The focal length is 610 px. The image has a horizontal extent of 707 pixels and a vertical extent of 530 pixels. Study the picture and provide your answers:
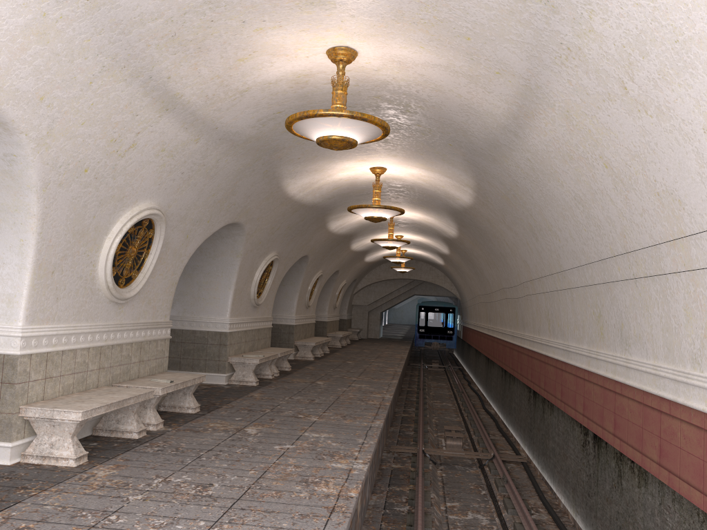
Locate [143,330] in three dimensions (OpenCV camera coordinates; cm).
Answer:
(-274, 85, 797)

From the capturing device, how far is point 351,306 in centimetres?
3090

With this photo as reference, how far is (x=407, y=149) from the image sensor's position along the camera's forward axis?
9.19m

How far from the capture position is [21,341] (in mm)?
5549

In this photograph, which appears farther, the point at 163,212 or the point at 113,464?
the point at 163,212

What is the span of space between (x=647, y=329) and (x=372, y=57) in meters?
3.57

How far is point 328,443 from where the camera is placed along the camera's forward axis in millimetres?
6989

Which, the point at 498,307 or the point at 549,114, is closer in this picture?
the point at 549,114

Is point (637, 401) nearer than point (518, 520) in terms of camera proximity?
Yes

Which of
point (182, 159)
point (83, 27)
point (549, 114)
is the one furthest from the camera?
point (182, 159)

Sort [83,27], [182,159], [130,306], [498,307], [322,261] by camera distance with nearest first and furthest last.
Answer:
1. [83,27]
2. [182,159]
3. [130,306]
4. [498,307]
5. [322,261]

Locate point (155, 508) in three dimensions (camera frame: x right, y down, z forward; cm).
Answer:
(-147, 180, 454)

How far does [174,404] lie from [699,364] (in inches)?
256

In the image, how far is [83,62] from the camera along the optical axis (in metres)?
4.67

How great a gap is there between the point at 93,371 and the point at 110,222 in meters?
1.68

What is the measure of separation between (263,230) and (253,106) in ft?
15.7

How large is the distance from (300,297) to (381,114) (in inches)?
419

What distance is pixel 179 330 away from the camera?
11593mm

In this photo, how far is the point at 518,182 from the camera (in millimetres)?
7676

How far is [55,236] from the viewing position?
18.9 feet

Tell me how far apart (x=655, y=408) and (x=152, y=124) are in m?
5.29

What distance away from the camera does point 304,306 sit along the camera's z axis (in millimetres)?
18696

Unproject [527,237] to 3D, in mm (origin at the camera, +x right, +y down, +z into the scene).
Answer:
(2622, -412, 9244)
